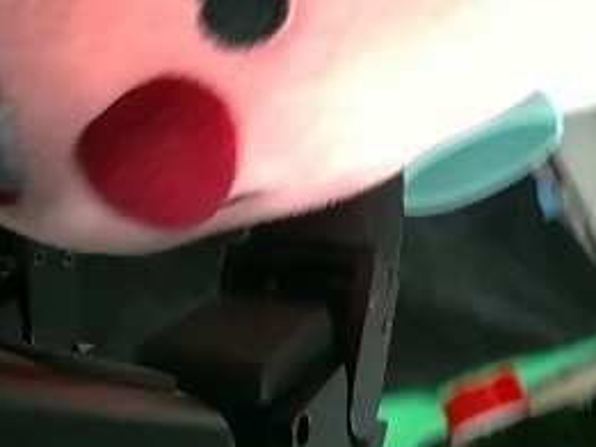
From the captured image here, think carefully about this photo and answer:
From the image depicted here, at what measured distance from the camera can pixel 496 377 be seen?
0.98 metres

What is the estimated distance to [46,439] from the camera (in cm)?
6.8

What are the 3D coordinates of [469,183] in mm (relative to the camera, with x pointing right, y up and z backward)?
(75, 18, -402)

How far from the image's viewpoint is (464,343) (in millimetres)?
925

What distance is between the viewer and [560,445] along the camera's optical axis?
146.66 inches

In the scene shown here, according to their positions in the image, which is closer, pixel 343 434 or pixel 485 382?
pixel 343 434

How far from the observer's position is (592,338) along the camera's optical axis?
102.8 cm

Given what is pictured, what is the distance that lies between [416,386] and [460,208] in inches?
8.63

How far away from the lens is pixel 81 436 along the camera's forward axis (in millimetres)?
71

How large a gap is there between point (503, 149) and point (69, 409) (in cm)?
33.8

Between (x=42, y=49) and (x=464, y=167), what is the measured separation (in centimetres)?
32.8

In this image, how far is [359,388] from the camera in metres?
0.13

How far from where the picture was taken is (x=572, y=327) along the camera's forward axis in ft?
3.34

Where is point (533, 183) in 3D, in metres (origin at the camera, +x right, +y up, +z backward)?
(0.276, 0.048, -1.072)

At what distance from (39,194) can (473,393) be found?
943mm

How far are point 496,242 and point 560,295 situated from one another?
0.329 feet

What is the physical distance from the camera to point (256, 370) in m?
0.11

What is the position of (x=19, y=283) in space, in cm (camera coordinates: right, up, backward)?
(-3.7, -0.8, -11.8)
